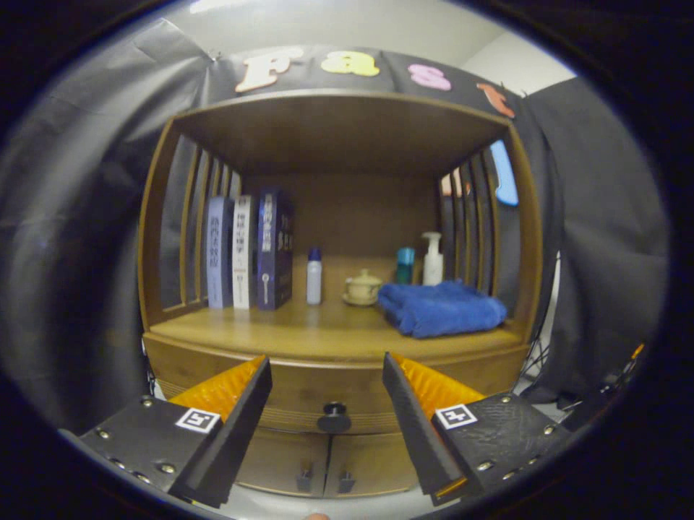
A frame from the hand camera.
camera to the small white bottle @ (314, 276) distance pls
Depth: 0.516 m.
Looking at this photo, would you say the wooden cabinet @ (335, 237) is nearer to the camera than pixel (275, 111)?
No.
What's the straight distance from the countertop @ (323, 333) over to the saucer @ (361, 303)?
Roughly 0.187 m.
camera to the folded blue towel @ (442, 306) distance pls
About 0.312 m from the camera.
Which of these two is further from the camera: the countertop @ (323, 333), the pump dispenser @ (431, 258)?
The pump dispenser is further away.
